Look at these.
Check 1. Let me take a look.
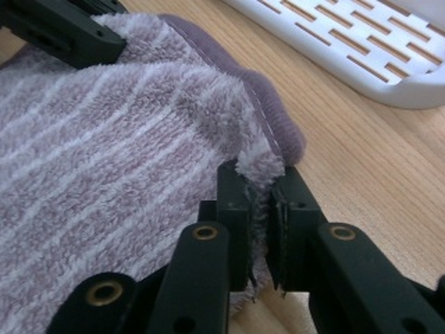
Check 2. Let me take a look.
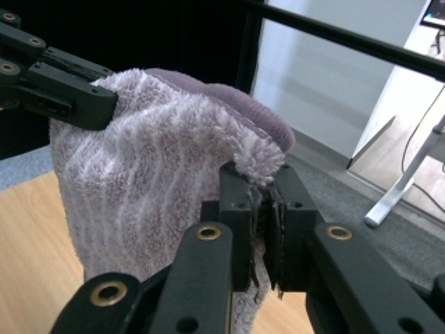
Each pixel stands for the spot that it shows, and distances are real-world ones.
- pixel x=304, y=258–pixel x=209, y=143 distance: 0.06 meters
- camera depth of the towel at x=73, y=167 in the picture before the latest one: 0.10 meters
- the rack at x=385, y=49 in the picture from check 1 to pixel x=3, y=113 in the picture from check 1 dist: 0.17 meters
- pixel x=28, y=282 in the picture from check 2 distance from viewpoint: 0.40 meters
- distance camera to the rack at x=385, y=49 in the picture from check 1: 0.14 meters
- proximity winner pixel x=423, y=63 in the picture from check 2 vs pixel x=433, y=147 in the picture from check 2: Pixel x=423, y=63 in the picture from check 2
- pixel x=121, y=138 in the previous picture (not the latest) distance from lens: 0.11 meters
